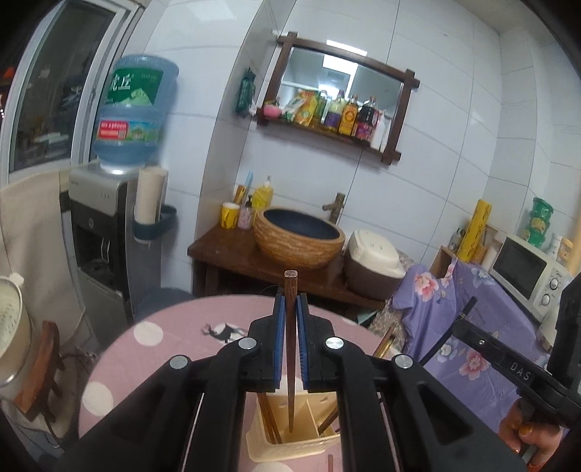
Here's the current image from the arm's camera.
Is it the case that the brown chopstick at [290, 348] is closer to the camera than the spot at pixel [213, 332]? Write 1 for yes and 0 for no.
1
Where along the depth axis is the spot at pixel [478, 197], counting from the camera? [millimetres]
1026
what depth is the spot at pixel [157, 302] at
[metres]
0.808
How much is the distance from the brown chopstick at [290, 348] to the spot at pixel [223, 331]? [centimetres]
40.4
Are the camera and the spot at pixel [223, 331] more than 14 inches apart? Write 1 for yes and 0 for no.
1
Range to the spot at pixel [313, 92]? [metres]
0.876
